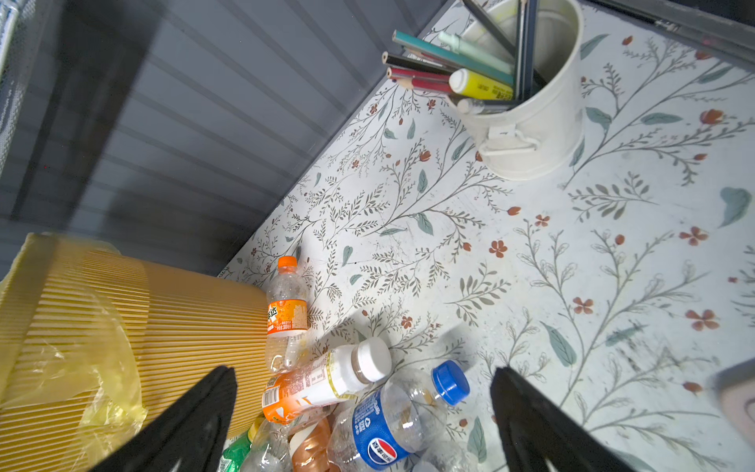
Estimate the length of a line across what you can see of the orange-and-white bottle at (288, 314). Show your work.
Real size ≈ 5.5 cm
Opposite edges: (268, 314), (307, 315)
Size in pixels = √((307 − 268)² + (315 − 314)²) = 39 px
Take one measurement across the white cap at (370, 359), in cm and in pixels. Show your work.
Real size ≈ 3.7 cm
Opposite edges: (358, 363), (390, 355)
Size in pixels = √((390 − 358)² + (363 − 355)²) = 33 px
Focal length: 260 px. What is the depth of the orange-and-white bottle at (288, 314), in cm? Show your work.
Distance from the camera = focal length × real size / size in pixels = 260 × 5.5 / 39 = 36.7 cm
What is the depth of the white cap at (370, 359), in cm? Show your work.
Distance from the camera = focal length × real size / size in pixels = 260 × 3.7 / 33 = 29.2 cm
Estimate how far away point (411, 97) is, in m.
0.400
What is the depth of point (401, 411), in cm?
23.9
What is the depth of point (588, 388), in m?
0.205
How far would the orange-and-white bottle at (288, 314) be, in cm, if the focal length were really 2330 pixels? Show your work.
Distance from the camera = focal length × real size / size in pixels = 2330 × 5.5 / 39 = 328.6 cm
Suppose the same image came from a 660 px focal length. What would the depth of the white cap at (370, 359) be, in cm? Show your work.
Distance from the camera = focal length × real size / size in pixels = 660 × 3.7 / 33 = 74.0 cm
